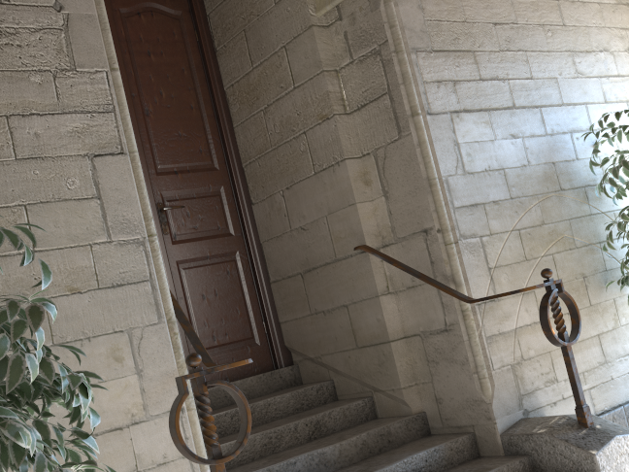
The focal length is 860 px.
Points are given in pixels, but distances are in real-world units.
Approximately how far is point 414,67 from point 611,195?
1.31 m

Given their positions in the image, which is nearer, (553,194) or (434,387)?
(434,387)

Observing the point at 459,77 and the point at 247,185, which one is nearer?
the point at 459,77

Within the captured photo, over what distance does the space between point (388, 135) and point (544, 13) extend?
1.17 m

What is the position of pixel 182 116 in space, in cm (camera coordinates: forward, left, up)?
(428, 65, 59)

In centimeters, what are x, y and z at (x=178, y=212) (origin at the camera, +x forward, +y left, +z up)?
(414, 66, 11)

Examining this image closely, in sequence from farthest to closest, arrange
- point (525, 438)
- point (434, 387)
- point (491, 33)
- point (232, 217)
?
point (232, 217) → point (491, 33) → point (434, 387) → point (525, 438)

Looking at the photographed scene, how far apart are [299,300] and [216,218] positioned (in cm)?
58

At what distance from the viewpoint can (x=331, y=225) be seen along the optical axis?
389 cm

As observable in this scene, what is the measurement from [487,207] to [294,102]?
1020 mm

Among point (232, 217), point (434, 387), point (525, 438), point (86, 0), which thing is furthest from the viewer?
point (232, 217)

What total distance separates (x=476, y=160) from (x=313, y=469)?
1.45 meters

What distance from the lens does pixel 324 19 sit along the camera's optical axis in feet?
12.7

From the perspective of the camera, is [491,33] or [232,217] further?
[232,217]

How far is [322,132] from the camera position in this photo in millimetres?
3861

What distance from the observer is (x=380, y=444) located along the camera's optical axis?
138 inches

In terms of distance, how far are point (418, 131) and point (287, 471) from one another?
1450 millimetres

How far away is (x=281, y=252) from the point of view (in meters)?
4.22

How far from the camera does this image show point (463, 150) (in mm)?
3644

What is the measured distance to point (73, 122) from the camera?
2608 millimetres

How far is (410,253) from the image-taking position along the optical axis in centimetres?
365

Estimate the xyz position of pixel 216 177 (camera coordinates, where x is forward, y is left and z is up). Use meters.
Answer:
(4.31, 0.49, 0.29)

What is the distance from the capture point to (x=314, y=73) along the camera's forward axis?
12.7ft
